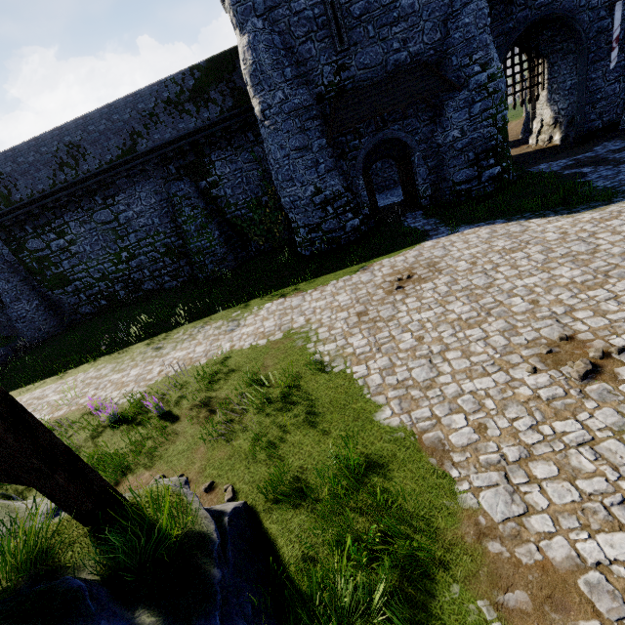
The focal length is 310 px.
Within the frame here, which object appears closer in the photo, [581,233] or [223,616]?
[223,616]

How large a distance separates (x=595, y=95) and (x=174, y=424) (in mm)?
27305

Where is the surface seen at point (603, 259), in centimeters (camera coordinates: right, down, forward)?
(732, -134, 788)

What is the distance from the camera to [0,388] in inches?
125

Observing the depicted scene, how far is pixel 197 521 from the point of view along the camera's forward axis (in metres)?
3.83

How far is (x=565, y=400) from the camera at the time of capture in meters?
5.15

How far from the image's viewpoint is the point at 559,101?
64.6 ft

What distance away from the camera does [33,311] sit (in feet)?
68.0

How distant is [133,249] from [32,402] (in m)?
11.0

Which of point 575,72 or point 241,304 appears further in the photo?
point 575,72

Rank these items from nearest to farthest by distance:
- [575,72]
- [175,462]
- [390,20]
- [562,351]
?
[562,351] → [175,462] → [390,20] → [575,72]

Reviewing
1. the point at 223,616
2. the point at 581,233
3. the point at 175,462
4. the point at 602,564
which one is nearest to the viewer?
the point at 223,616

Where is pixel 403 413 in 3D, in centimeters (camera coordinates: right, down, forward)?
(176, 195, 603)

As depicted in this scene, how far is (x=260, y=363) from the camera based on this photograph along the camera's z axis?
9180mm

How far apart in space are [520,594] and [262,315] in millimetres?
10004

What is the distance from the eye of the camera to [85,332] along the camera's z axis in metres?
19.2

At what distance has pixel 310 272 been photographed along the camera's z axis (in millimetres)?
14656

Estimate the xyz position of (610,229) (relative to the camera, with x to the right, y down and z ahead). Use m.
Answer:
(8.47, -2.37, 8.88)

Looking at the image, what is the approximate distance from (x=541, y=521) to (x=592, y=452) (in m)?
1.32

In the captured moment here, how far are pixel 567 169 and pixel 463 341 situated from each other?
46.1ft

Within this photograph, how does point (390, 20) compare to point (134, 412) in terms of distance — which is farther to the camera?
point (390, 20)

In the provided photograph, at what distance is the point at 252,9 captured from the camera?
1307cm

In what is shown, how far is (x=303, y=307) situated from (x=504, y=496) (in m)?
8.14
